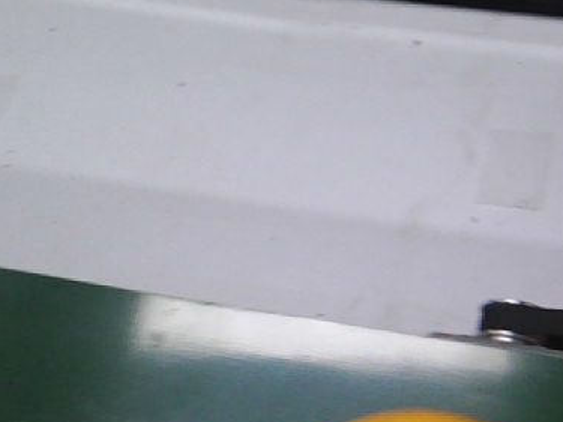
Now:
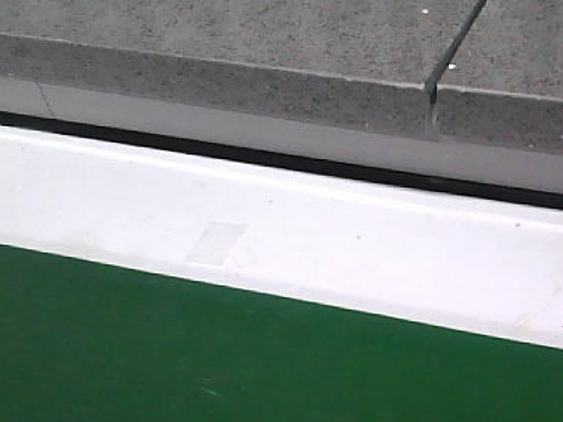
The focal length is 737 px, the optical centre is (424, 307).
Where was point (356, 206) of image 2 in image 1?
[178, 27]
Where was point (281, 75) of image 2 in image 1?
out of view
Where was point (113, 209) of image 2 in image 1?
out of view
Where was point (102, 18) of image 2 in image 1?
out of view
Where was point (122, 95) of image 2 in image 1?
out of view
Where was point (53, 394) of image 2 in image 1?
out of view
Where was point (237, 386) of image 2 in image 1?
out of view
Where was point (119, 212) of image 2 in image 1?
out of view
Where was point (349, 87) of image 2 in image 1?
out of view
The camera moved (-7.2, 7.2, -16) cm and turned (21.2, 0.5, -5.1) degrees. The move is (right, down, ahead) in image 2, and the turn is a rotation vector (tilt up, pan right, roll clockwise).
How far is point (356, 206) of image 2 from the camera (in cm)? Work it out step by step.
Match in image 1: (178, 27)
Lens distortion: small
With the camera's turn undone = (178, 27) rotated by (-21.2, -0.5, 5.1) degrees = (201, 292)
Parallax in x = 201 − 356 = -155 px
Pixels from centre = 201 − 424 = -223 px
Depth = (focal length × move right − pixels from centre × move ahead) / parallax = (737 × (-7.2) − (-223) × (-16)) / (-155) = (-5306.4 − 3568) / (-155) = -8874.4 / (-155) = 57.3 cm
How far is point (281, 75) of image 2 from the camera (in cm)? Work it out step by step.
Match in image 1: out of view, so can't triangulate
Estimated depth ≈ 53.8 cm
